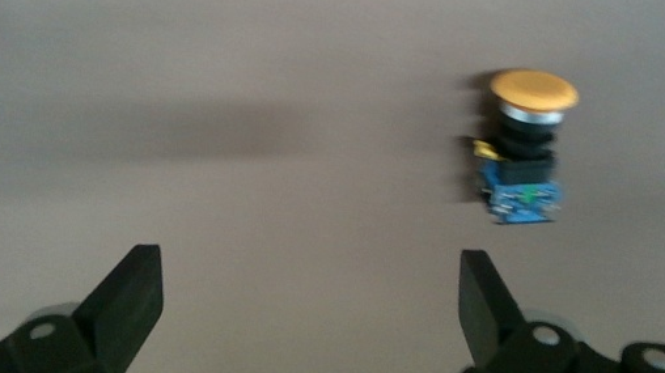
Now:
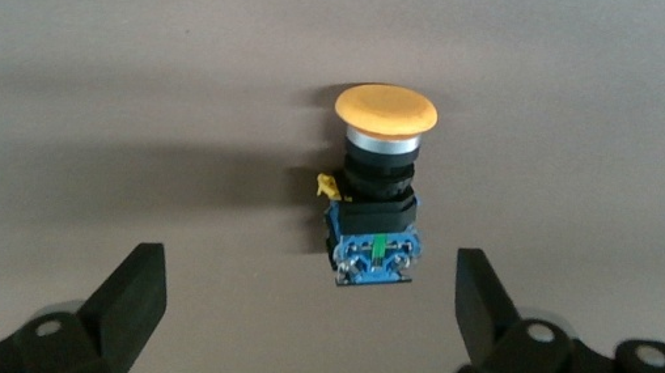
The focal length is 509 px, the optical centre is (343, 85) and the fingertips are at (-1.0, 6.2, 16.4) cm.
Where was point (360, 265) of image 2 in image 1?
[513, 208]
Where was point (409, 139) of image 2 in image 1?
[554, 112]
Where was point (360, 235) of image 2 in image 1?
[512, 185]
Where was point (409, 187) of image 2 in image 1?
[550, 150]
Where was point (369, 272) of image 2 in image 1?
[520, 214]
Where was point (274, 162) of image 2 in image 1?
[438, 132]
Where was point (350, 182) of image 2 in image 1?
[504, 145]
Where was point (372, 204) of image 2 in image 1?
[521, 162]
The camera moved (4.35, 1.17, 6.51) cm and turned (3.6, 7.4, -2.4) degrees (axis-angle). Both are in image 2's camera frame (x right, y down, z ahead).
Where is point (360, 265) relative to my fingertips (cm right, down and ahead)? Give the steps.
Match in image 1: (513, 208)
Lens distortion: small
With the camera's turn undone = (513, 208) rotated by (-3.6, -7.4, 2.4) degrees = (439, 243)
Parallax in x = 439 - 360 = 79 px
Pixels from centre = 439 - 343 = 96 px
Depth = (focal length * move right - pixels from centre * move ahead) / parallax = (509 * 4.35 - 96 * 6.51) / 79 = (2214.15 - 624.96) / 79 = 1589.19 / 79 = 20.1 cm
Right of the camera = (x - centre x) * depth / focal length = (360 - 343) * 20.1 / 509 = 0.7 cm
Down from the camera = (y - centre y) * depth / focal length = (265 - 85) * 20.1 / 509 = 7.1 cm
Offset = (right, down, depth) - fingertips = (0.7, 7.1, 20.1) - (-1.0, 6.2, 16.4) = (1.7, 0.9, 3.7) cm
Is that point where the fingertips would close? no
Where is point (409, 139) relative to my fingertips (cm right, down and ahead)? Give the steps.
Match in image 1: (554, 112)
Lens distortion: small
With the camera's turn undone = (554, 112) rotated by (-3.6, -7.4, 2.4) degrees = (480, 150)
Parallax in x = 480 - 409 = 71 px
Pixels from centre = 480 - 343 = 137 px
Depth = (focal length * move right - pixels from centre * move ahead) / parallax = (509 * 4.35 - 137 * 6.51) / 71 = (2214.15 - 891.87) / 71 = 1322.28 / 71 = 18.6 cm
Right of the camera = (x - centre x) * depth / focal length = (409 - 343) * 18.6 / 509 = 2.4 cm
Down from the camera = (y - centre y) * depth / focal length = (139 - 85) * 18.6 / 509 = 2.0 cm
Offset = (right, down, depth) - fingertips = (2.4, 2.0, 18.6) - (-1.0, 6.2, 16.4) = (3.4, -4.2, 2.2) cm
Is that point where the fingertips would close? no
